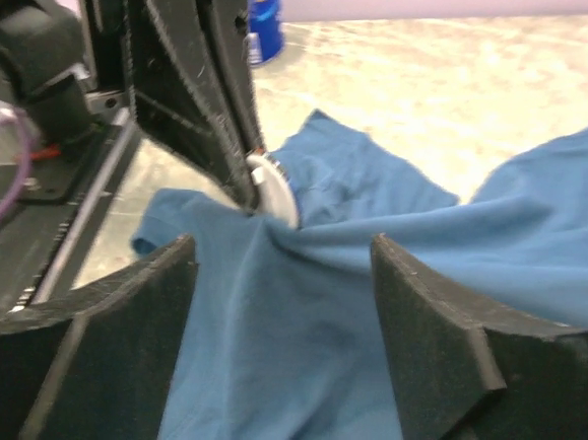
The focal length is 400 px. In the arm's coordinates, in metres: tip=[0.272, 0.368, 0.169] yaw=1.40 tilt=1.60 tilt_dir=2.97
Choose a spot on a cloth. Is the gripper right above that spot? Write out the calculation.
Cloth: pixel (282, 361)
Going straight down, the gripper lands at: (298, 371)
Error right in the image ≈ -0.011 m
Error up in the image ≈ 0.007 m
Image right, in the arm's axes = (cos(yaw), sin(yaw)) = (cos(1.40), sin(1.40)) = (0.170, 0.985)
Image up, in the arm's axes = (-sin(yaw), cos(yaw)) = (-0.985, 0.170)
Move = error right × image right + error up × image up = -0.011 × (0.170, 0.985) + 0.007 × (-0.985, 0.170) = (-0.009, -0.010) m
Goal = tip + move = (0.272, 0.368) + (-0.009, -0.010) = (0.263, 0.358) m
Distance to move = √((-0.009)² + (-0.010)²) = 0.013 m
Lined up (within 0.02 m)? 0.013 < 0.02, so yes
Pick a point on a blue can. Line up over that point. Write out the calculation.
Blue can: pixel (264, 34)
Going straight down, the gripper lands at: (298, 371)
Error right in the image ≈ -0.041 m
Error up in the image ≈ 0.387 m
Image right, in the arm's axes = (cos(yaw), sin(yaw)) = (cos(1.40), sin(1.40)) = (0.170, 0.985)
Image up, in the arm's axes = (-sin(yaw), cos(yaw)) = (-0.985, 0.170)
Move = error right × image right + error up × image up = -0.041 × (0.170, 0.985) + 0.387 × (-0.985, 0.170) = (-0.388, 0.025) m
Goal = tip + move = (0.272, 0.368) + (-0.388, 0.025) = (-0.116, 0.393) m
Distance to move = √((-0.388)² + 0.025²) = 0.389 m
Already lined up (within 0.02 m)? 0.389 ≥ 0.02, so no
